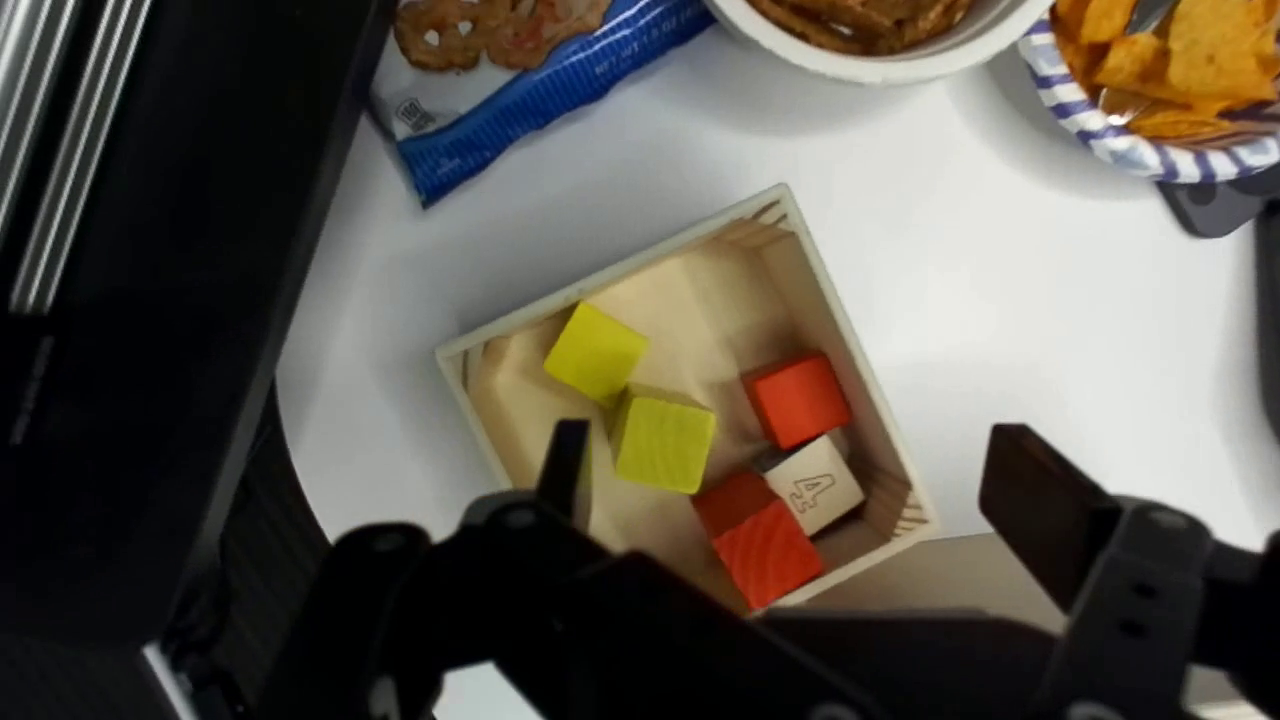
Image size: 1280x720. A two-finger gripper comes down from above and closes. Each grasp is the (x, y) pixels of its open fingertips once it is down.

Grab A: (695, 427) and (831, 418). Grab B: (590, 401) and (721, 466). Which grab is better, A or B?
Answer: B

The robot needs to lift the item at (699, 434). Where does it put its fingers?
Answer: [[591, 415], [723, 447]]

